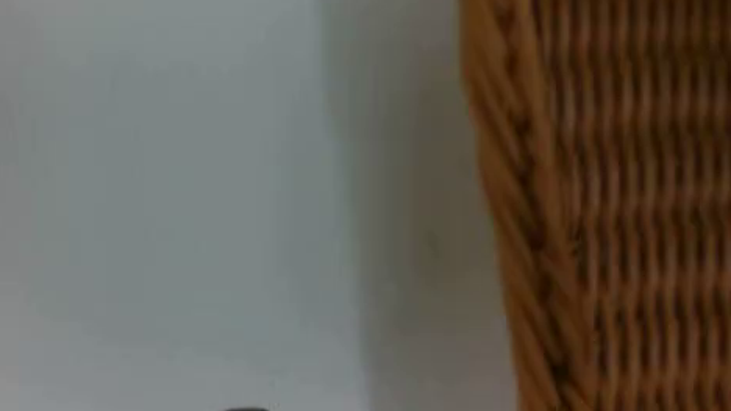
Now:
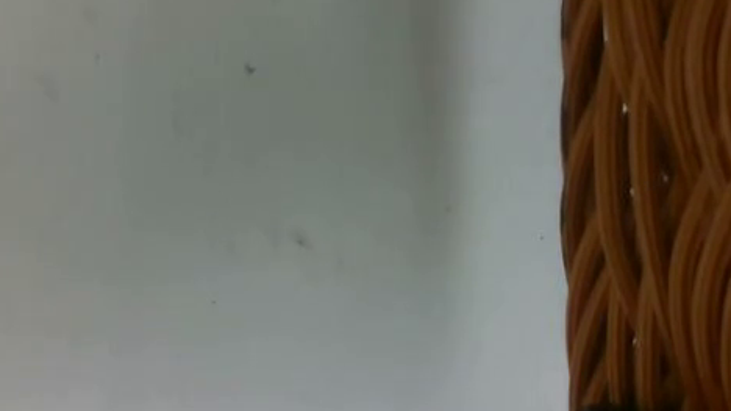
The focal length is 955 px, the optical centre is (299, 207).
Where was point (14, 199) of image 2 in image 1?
[412, 357]
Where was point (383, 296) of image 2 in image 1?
out of view
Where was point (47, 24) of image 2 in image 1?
[428, 164]
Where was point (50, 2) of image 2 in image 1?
[429, 140]
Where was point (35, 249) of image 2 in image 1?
out of view
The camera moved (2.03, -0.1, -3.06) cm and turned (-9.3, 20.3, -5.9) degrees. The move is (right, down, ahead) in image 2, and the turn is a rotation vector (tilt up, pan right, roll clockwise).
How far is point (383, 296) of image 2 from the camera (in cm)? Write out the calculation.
Match in image 1: out of view, so can't triangulate
Estimated depth ≈ 33.4 cm
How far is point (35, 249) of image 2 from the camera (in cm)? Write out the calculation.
Match in image 1: out of view, so can't triangulate
Estimated depth ≈ 27.7 cm
